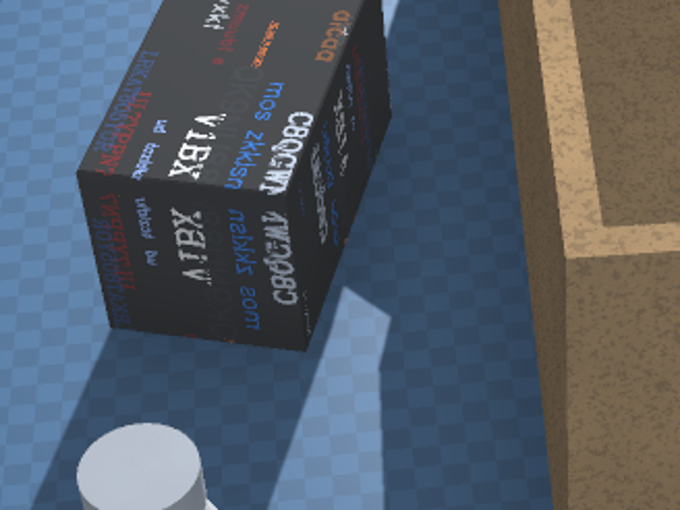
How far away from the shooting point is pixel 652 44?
0.876 m

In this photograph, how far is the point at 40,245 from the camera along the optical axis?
821 millimetres

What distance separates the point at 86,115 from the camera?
876 millimetres

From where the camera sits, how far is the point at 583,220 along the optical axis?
21.93 inches

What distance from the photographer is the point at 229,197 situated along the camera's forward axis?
72.6 centimetres

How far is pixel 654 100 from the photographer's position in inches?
33.49

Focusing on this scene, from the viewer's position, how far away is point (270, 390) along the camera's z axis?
757 millimetres

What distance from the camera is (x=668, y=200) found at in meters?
0.808

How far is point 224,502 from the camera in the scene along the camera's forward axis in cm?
72.2
